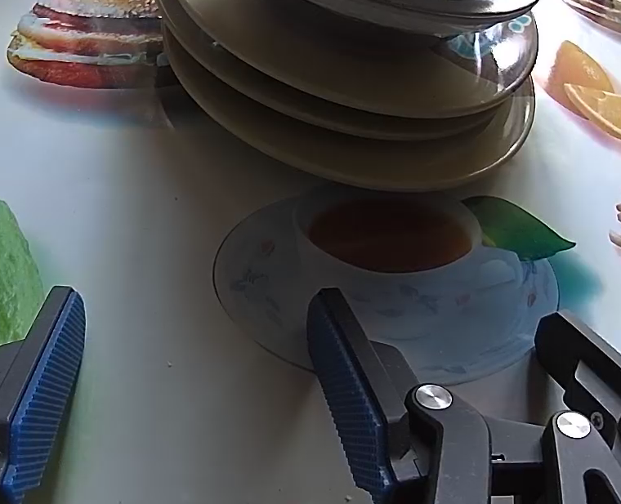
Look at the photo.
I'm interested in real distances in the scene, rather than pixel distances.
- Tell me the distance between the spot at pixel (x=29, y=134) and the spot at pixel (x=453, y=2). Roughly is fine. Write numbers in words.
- Fourteen centimetres
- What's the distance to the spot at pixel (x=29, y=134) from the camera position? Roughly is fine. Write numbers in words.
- Fourteen centimetres
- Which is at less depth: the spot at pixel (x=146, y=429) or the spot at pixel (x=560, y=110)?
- The spot at pixel (x=146, y=429)
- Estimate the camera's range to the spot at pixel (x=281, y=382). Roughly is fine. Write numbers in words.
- Twelve centimetres
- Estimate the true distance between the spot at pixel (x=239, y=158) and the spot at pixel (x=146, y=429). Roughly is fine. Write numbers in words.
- Nine centimetres
